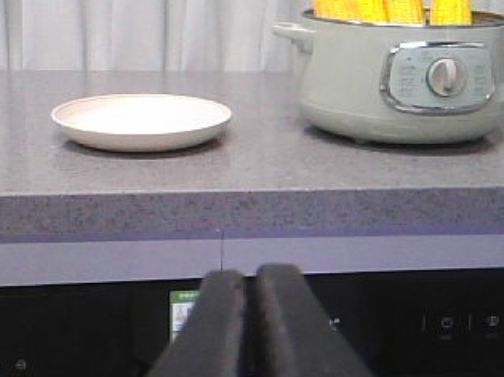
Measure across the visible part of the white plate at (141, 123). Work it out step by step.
Physical span ≈ 17.8 cm
Endpoints: (56, 123), (226, 123)
Span in pixels = 226 − 56 = 170 px
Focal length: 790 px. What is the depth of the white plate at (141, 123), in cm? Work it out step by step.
Distance = focal length × physical span ÷ span in pixels = 790 × 17.8 ÷ 170 = 82.7 cm
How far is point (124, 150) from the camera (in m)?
0.812
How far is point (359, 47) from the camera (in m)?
0.834
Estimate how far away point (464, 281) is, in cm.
75.9
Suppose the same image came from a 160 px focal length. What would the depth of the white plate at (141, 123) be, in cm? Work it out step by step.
Distance = focal length × physical span ÷ span in pixels = 160 × 17.8 ÷ 170 = 16.8 cm
